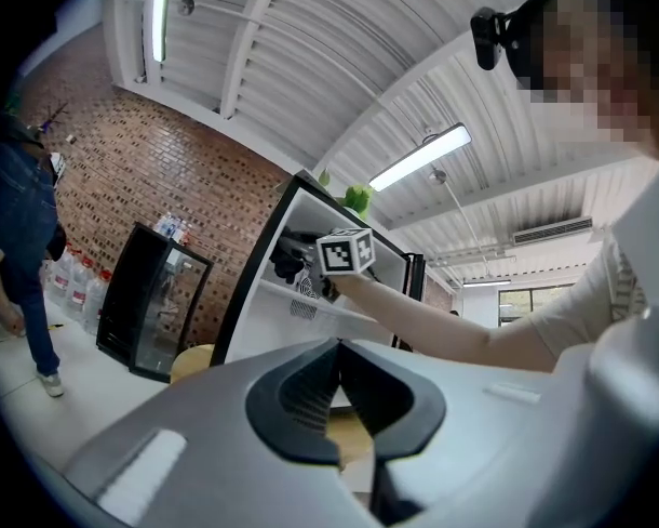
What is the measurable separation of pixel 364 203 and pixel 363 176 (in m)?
2.06

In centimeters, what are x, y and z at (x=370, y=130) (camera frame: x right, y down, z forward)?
(45.1, -155.0, 153.8)

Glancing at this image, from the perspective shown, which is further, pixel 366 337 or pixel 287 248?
pixel 366 337

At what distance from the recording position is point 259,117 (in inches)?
64.88

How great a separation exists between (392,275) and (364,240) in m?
0.27

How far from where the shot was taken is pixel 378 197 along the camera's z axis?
2.54 metres

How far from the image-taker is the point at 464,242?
8.983 feet

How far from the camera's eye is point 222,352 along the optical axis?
0.704ft

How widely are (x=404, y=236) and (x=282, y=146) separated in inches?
110.55

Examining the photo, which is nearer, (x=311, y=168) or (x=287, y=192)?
(x=287, y=192)

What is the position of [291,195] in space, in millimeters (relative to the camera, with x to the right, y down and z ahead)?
(-77, -136, 308)

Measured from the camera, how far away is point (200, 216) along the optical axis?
1435 millimetres

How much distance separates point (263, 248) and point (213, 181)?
1.96m

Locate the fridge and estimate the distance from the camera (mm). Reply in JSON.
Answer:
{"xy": [272, 312], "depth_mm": 458}

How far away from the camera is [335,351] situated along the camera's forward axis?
0.10m

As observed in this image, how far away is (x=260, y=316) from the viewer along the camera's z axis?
1.432 feet

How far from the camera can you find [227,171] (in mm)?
1614

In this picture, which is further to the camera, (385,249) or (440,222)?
(440,222)
